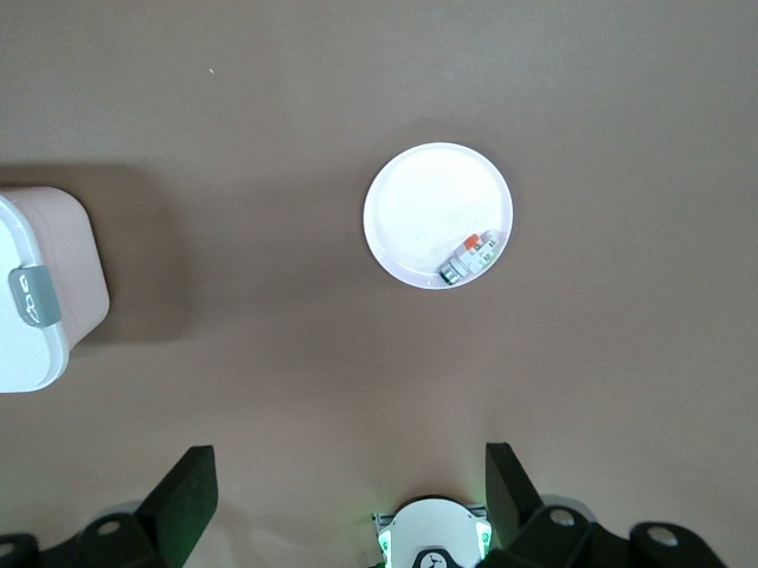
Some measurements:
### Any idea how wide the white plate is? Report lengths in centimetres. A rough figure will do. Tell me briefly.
Approximately 18 centimetres.

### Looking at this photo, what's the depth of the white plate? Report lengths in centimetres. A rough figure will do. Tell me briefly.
Around 57 centimetres.

